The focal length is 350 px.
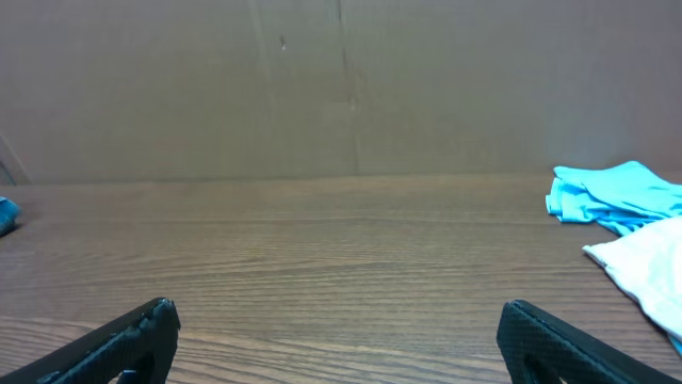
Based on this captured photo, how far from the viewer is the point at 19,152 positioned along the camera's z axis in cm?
79.0

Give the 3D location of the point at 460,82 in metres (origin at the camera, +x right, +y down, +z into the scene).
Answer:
(0.194, -0.170, 0.543)

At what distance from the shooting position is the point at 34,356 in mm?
336

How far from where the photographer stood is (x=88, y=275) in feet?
1.482

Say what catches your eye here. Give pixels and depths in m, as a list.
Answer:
- light blue garment (613, 197): 0.429 m

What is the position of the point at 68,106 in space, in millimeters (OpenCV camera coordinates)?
(-553, -173, 703)

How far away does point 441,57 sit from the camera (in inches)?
20.89

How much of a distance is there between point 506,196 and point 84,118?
2.676 ft

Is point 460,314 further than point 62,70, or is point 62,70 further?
point 62,70

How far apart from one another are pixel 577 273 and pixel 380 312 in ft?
0.685

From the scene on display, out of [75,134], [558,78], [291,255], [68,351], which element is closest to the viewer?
[68,351]

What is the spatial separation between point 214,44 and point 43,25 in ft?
1.109

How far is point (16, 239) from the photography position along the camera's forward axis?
572 mm

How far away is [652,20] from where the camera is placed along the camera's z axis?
0.462 meters

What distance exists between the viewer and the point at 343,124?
0.609m

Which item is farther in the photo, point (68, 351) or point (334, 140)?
point (334, 140)

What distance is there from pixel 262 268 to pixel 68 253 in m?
0.319

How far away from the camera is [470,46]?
20.33 inches
